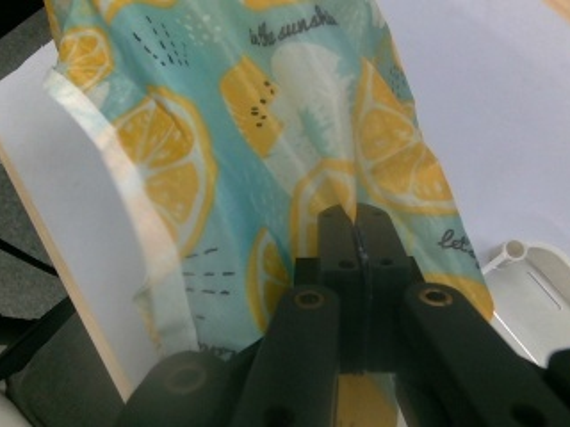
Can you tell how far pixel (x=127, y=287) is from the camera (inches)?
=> 14.4
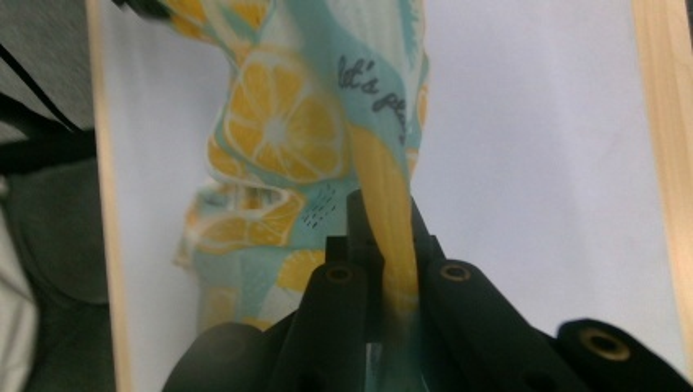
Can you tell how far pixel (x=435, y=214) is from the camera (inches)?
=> 12.9
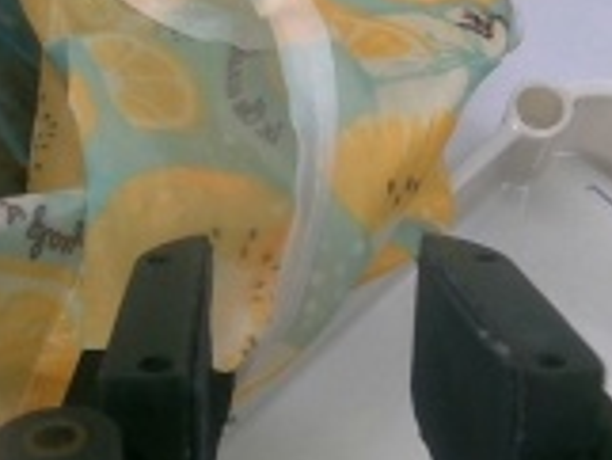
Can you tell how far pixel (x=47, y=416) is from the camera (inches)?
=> 2.8
